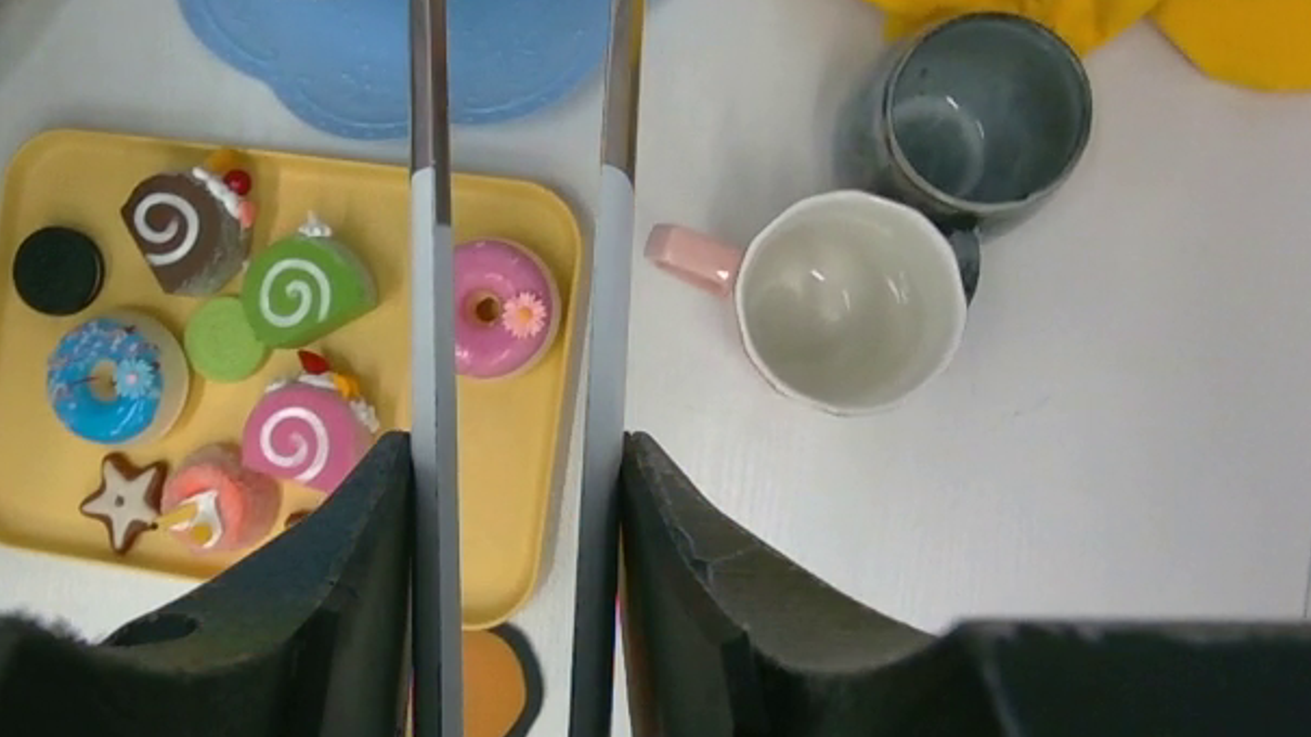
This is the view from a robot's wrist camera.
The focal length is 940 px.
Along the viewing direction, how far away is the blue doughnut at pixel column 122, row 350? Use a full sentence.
Looking through the camera, the blue doughnut at pixel column 122, row 350 is about 455 millimeters away.
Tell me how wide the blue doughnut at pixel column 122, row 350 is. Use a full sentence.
The width across the blue doughnut at pixel column 122, row 350 works out to 67 millimeters.
